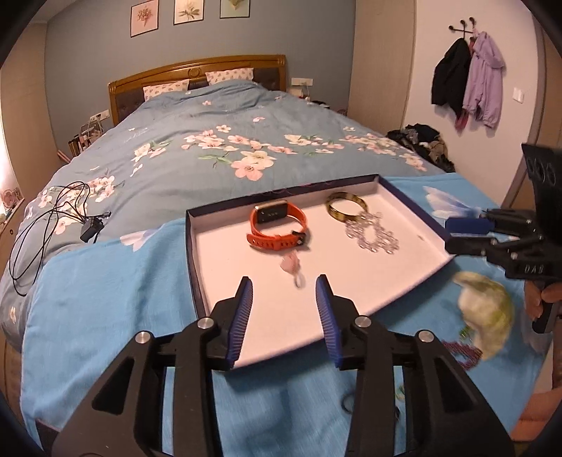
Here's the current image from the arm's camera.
larger camera distance the orange watch at (x=277, y=225) or point (x=266, y=315) ... orange watch at (x=277, y=225)
larger camera distance point (x=353, y=116) or the blue cloth at (x=105, y=299) ... point (x=353, y=116)
larger camera distance point (x=267, y=138) or point (x=361, y=162) ... point (x=267, y=138)
